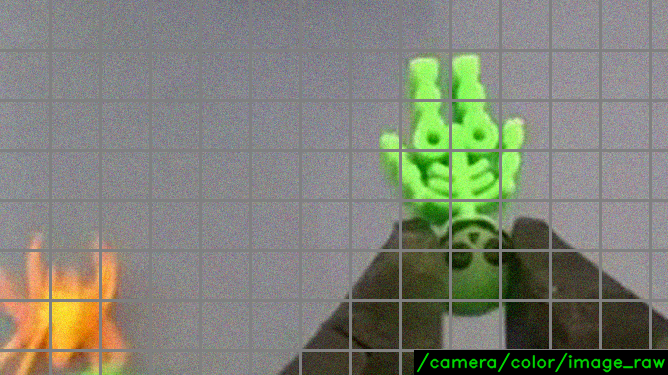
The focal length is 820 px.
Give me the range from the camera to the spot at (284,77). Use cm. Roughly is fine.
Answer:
From where the picture was taken, the spot at (284,77) is about 23 cm away.
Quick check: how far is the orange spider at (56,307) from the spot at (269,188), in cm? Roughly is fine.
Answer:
The Euclidean distance from the orange spider at (56,307) to the spot at (269,188) measures 6 cm.
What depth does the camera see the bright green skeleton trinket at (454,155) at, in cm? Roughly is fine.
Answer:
The bright green skeleton trinket at (454,155) sits 12 cm from the camera.
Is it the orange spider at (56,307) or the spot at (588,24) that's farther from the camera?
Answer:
Of the orange spider at (56,307) and the spot at (588,24), the one farther from the camera is the spot at (588,24).
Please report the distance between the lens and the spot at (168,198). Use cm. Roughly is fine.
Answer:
The range from the camera to the spot at (168,198) is 21 cm.
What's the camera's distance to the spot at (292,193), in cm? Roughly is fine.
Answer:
By my estimate, the spot at (292,193) is 21 cm from the camera.
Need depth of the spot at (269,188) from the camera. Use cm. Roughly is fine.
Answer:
The spot at (269,188) lies at roughly 21 cm from the camera.
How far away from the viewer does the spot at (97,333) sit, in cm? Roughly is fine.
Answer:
In this image, the depth of the spot at (97,333) is roughly 19 cm.
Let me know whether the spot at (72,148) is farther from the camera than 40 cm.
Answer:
No.
